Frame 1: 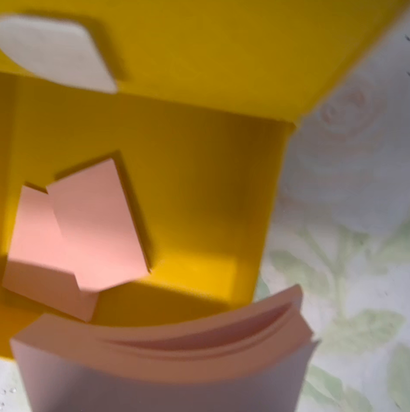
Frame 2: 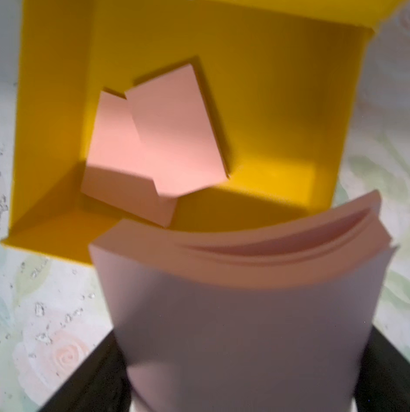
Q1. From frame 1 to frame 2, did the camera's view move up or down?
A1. down

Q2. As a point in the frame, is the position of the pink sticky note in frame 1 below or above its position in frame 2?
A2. below

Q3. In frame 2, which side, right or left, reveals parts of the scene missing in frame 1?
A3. left

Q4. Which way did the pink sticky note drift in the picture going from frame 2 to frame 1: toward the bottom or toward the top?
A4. toward the bottom

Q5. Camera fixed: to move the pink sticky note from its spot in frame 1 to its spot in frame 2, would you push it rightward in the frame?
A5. yes

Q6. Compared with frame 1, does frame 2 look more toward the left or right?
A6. left

